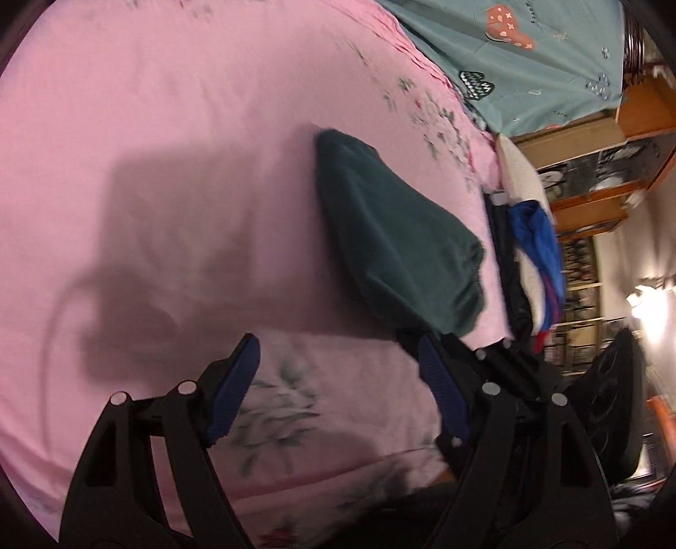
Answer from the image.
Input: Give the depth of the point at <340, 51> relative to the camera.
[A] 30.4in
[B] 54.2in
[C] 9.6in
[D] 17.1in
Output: C
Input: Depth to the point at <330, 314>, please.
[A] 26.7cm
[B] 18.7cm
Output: B
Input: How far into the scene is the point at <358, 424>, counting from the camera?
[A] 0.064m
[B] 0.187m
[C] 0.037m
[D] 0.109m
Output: B
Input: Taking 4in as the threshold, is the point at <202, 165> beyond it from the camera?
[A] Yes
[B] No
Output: A
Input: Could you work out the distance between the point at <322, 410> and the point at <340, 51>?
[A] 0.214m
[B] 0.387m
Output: B
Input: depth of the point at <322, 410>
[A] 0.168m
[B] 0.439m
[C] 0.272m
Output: A
